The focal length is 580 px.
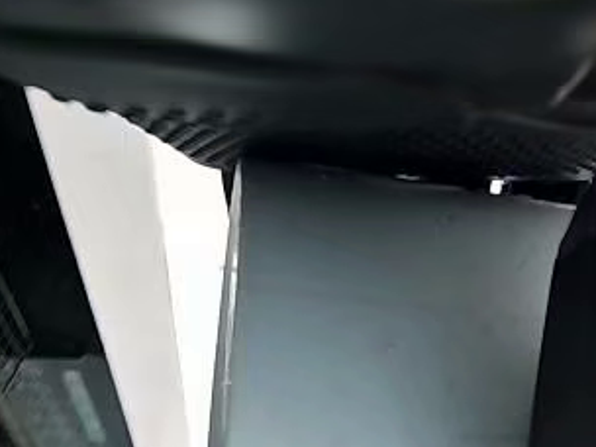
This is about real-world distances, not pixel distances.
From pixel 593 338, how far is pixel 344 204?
0.123ft

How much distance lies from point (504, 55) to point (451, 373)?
43mm

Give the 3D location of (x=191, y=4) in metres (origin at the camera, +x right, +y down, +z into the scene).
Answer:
(-0.007, -0.015, 0.048)

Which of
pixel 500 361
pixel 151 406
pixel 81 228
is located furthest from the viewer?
pixel 151 406

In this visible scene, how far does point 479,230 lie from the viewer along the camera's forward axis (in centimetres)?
7.9

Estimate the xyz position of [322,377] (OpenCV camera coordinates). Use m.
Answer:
(0.003, 0.020, 0.076)

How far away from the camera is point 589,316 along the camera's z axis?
57 mm

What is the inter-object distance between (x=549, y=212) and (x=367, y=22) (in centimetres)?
4.6

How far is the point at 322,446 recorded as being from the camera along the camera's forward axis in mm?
75

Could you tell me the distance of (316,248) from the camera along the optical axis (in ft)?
0.260

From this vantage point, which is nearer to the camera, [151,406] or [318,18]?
[318,18]

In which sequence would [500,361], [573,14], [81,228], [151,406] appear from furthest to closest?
1. [151,406]
2. [81,228]
3. [500,361]
4. [573,14]

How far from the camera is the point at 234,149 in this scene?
8.0 cm

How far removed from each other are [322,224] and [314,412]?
25mm

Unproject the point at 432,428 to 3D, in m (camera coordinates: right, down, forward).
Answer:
(0.018, 0.027, 0.074)

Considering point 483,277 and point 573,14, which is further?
point 483,277

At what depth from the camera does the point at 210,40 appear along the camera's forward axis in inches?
1.99

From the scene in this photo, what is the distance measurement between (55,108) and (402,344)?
0.616 ft

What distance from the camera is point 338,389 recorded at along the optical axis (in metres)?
0.076

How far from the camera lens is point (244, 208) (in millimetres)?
81

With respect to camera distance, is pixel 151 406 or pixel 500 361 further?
pixel 151 406

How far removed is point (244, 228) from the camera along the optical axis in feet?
0.263
